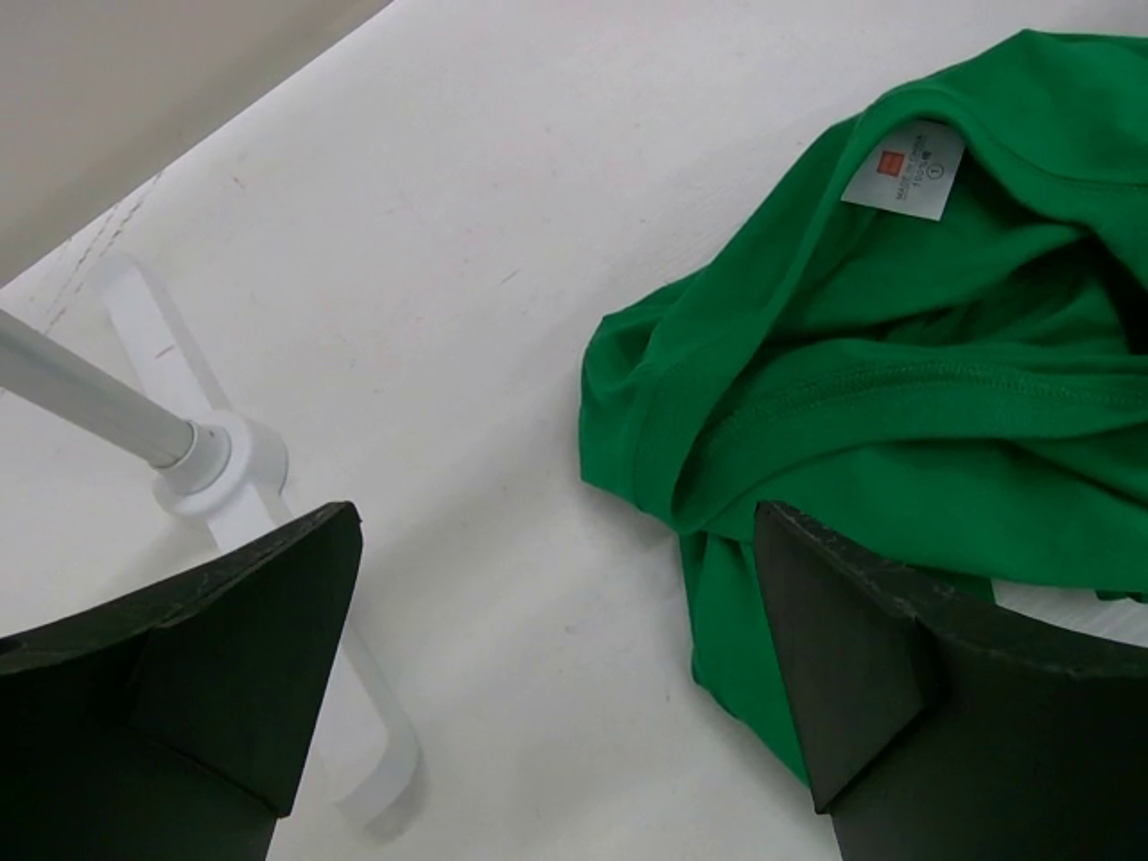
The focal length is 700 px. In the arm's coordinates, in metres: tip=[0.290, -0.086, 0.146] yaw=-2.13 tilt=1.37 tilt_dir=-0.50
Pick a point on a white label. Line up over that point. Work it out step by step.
White label: at (901, 174)
Where the gripper would land: (671, 639)
Gap right in the picture ≈ 0.103 m
Gap up in the picture ≈ 0.139 m
Picture right, in the arm's axes = (cos(yaw), sin(yaw)) = (cos(-2.13), sin(-2.13)) = (-0.531, -0.848)
Picture up, in the arm's axes = (-sin(yaw), cos(yaw)) = (0.848, -0.531)
Move = gap right · picture right + gap up · picture up = 0.103 · (-0.531, -0.848) + 0.139 · (0.848, -0.531) = (0.063, -0.161) m
Goal = tip + move = (0.290, -0.086) + (0.063, -0.161) = (0.353, -0.247) m
Distance to move = √(0.063² + (-0.161)²) = 0.173 m
Lined up already (within 0.02 m)? 0.173 ≥ 0.02, so no
